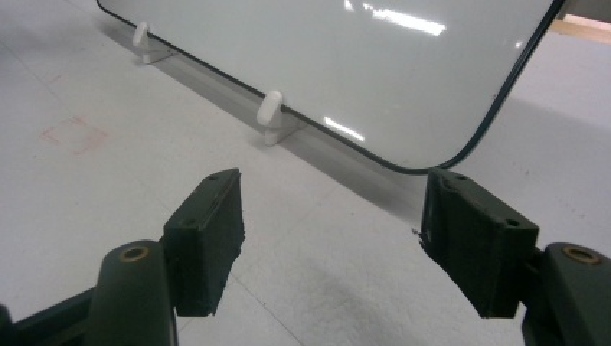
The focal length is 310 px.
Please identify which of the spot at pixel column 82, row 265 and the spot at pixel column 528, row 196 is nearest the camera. It's the spot at pixel column 82, row 265.
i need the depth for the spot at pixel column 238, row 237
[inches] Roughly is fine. 4 in.
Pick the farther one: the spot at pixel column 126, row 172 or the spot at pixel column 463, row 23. Looks like the spot at pixel column 126, row 172.
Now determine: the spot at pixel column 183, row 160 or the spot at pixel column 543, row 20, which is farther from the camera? The spot at pixel column 183, row 160 lies farther out.
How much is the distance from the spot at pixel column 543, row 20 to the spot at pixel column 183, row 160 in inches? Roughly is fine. I'd say 8 in.
